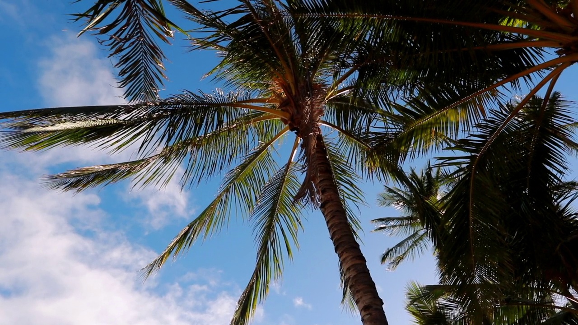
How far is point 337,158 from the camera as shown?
835cm

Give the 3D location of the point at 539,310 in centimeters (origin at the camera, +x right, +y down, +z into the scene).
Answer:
(493, 292, 951)

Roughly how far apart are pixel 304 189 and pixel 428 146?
1834 mm

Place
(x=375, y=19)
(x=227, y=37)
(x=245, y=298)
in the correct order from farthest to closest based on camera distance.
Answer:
1. (x=245, y=298)
2. (x=227, y=37)
3. (x=375, y=19)

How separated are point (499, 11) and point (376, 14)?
1.39 metres

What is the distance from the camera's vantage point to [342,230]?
6.18 m

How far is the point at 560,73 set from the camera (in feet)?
19.4

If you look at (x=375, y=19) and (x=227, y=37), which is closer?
(x=375, y=19)

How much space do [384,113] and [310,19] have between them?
6.50 ft

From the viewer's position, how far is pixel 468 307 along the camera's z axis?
6.02 meters

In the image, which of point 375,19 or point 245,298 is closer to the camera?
point 375,19

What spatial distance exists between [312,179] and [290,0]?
7.67 ft

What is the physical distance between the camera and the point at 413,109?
6258 millimetres

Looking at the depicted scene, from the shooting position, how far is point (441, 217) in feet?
24.5

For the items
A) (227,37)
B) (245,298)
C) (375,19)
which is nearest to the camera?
(375,19)

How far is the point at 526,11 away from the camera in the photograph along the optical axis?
555cm

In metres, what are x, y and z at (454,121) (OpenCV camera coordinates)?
(2.17, -0.54, 6.35)

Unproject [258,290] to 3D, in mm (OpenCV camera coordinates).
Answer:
(-505, 2083, 7895)

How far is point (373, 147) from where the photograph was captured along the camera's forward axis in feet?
22.2

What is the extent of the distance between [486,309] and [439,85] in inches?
112

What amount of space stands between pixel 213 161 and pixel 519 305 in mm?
6337

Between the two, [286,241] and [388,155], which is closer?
[388,155]

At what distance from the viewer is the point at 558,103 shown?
291 inches
